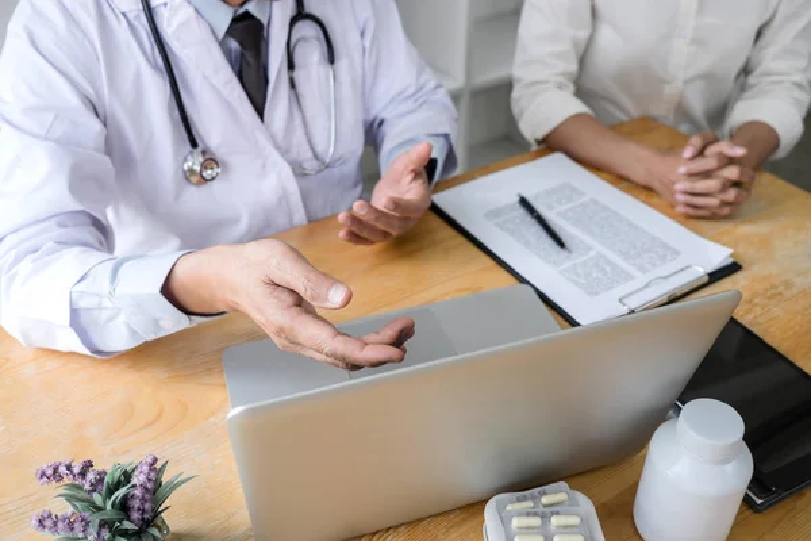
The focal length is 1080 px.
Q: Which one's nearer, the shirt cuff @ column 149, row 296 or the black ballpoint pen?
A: shirt cuff
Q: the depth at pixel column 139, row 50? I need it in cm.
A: 111.4
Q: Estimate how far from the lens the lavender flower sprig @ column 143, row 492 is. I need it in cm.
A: 80.1
